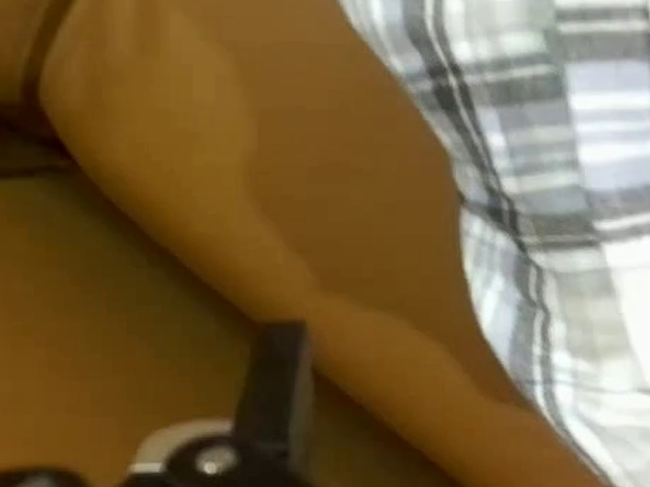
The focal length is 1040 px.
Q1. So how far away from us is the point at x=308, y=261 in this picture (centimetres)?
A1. 57.5 centimetres

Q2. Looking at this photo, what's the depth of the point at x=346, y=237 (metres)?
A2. 0.557 metres

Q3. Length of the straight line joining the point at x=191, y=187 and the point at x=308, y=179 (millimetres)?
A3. 77 millimetres

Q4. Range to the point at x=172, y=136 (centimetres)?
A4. 58.9 centimetres

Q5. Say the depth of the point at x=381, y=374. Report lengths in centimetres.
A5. 58.3 centimetres

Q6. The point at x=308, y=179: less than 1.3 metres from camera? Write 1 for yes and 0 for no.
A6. 1

